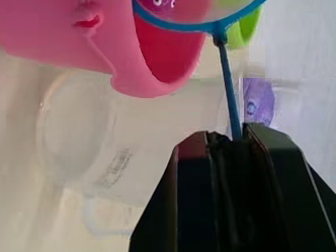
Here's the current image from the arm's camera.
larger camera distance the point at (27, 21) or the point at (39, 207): the point at (39, 207)
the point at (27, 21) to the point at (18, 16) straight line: 0.3 cm
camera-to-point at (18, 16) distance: 15.1 cm
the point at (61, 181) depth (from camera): 24.6 cm
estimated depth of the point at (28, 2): 14.3 cm
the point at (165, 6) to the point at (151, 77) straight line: 3.9 cm
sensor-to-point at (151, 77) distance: 16.5 cm
